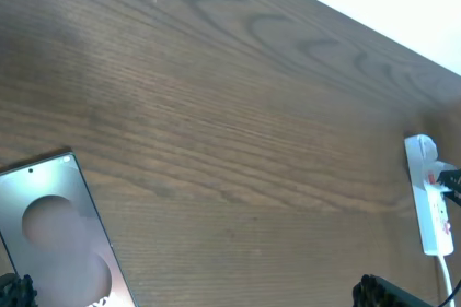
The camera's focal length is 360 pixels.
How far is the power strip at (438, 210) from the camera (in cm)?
60.4
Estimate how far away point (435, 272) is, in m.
0.60
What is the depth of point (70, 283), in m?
0.29
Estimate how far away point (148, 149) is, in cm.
36.1
